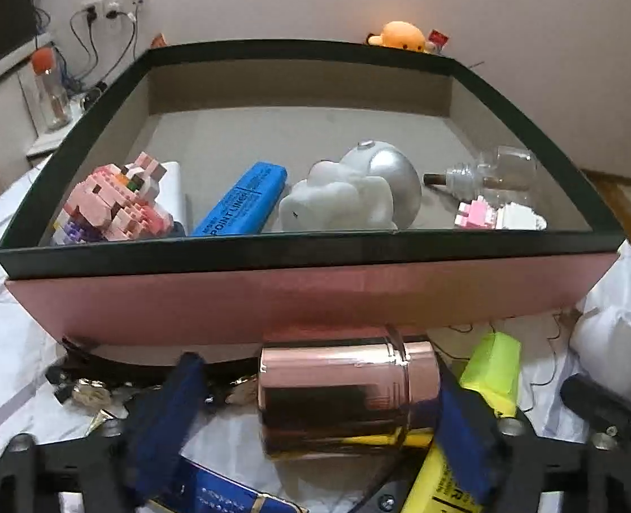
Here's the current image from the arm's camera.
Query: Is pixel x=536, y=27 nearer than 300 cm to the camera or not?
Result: Yes
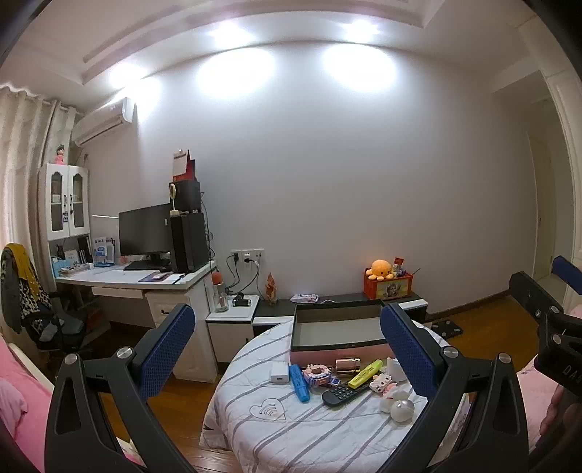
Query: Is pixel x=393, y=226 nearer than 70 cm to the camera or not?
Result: No
